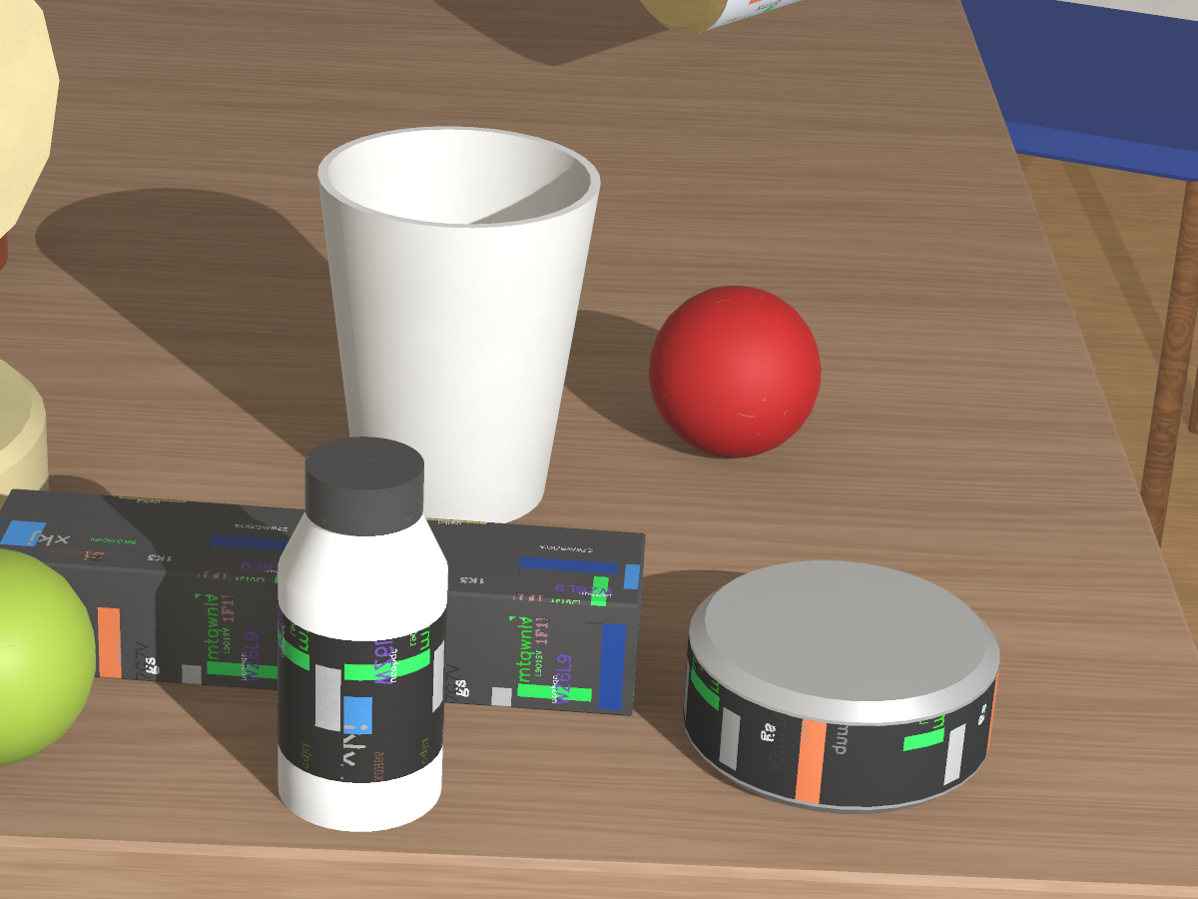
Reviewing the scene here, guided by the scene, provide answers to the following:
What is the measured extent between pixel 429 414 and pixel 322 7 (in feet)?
1.758

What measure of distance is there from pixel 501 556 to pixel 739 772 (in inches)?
3.75

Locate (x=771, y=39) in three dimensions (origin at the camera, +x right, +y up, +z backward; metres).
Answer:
(0.081, 0.193, -1.355)

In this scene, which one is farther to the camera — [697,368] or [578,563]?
[697,368]

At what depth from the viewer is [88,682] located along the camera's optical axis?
0.757 metres

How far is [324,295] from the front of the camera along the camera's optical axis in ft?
3.471

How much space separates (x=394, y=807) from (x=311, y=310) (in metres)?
0.336

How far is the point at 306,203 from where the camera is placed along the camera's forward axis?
113.9cm

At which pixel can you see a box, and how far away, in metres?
[222, 593], 0.793 metres

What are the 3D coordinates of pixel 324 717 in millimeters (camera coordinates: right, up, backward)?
(-70, -68, -732)

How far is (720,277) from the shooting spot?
3.582ft

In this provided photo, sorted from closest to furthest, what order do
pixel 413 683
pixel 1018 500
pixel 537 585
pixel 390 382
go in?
pixel 413 683 → pixel 537 585 → pixel 390 382 → pixel 1018 500

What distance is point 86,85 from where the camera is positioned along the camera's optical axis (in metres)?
1.250

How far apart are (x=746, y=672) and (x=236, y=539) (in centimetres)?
15.4

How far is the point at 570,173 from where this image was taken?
0.898 m

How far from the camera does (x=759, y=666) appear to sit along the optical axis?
0.762 metres

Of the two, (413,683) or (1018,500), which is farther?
(1018,500)

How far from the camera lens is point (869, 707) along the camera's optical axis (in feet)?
2.456

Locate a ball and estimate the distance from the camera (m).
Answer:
(735, 372), 0.918 m
